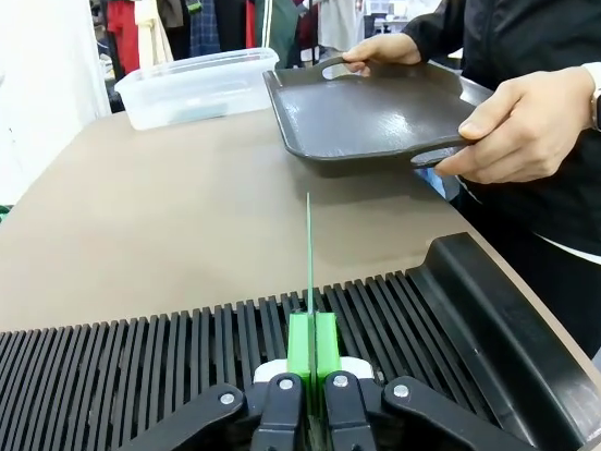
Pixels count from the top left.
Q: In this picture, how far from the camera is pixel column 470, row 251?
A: 10.3 in
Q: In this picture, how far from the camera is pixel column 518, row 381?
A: 7.1 in
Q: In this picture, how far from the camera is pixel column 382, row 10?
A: 235.2 in
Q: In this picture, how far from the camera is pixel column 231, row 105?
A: 28.9 in
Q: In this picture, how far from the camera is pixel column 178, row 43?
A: 65.3 in
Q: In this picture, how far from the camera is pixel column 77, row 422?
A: 7.6 in
